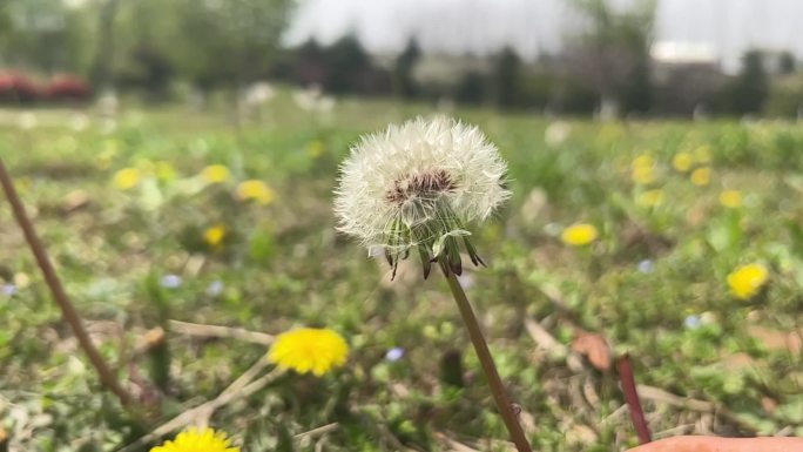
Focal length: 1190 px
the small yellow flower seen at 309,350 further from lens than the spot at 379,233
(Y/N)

Y

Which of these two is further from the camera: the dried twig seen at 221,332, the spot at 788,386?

the dried twig seen at 221,332

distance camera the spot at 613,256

roughly 79.4 cm

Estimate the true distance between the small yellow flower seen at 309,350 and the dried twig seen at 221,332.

roughly 10.4 cm

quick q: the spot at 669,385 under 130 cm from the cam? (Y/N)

Y

